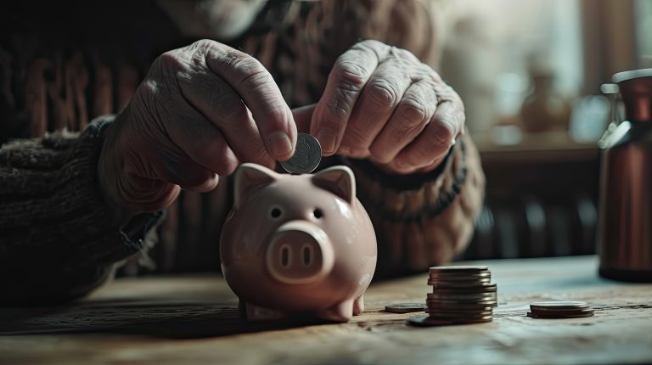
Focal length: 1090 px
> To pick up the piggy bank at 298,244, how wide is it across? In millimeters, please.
To grasp the piggy bank at 298,244, the gripper must open about 85mm.
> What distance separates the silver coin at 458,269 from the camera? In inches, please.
Along the camera's viewing axis, the silver coin at 458,269 is 19.6in out.
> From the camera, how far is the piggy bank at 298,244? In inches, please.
In this image, the depth of the piggy bank at 298,244 is roughly 18.6in.
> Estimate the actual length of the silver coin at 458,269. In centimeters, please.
The true length of the silver coin at 458,269, not its pixel size, is 2.7cm.
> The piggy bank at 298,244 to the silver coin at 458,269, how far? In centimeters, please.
The silver coin at 458,269 lies at a distance from the piggy bank at 298,244 of about 7.8cm.
